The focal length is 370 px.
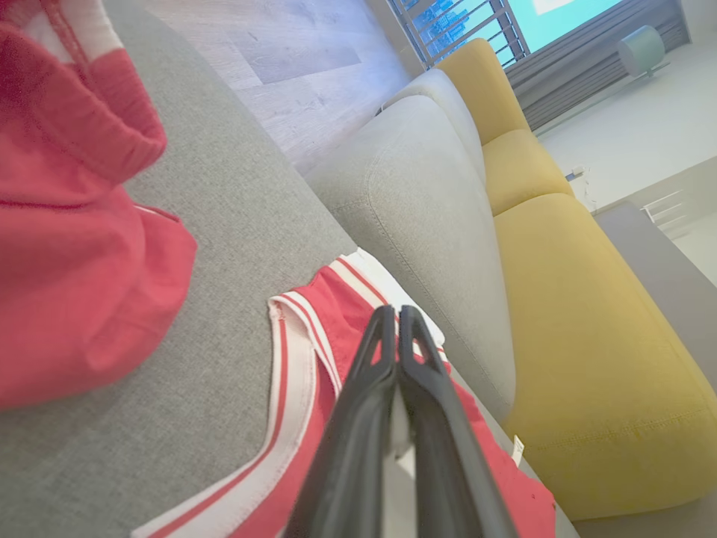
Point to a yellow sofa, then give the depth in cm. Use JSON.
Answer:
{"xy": [573, 299], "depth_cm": 88.9}

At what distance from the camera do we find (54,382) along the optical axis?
0.105m

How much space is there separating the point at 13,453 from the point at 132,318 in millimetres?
51

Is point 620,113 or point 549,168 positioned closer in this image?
point 549,168

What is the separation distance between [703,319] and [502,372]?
751mm

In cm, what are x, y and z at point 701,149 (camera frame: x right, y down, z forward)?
(158.3, -55.9, 151.8)

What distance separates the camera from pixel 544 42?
10.253ft

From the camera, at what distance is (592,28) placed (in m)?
2.857

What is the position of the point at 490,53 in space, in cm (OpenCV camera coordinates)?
(88.4, -145.0, 241.1)

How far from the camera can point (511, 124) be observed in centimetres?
247.9

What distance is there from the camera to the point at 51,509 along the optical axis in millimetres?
112

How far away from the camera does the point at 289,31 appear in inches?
57.04

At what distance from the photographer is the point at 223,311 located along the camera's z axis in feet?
0.636

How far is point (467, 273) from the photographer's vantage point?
670 millimetres

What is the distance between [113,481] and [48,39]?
14.9 cm

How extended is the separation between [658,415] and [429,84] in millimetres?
1524

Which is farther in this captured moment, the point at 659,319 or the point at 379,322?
the point at 659,319

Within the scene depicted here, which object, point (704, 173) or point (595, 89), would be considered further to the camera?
point (595, 89)
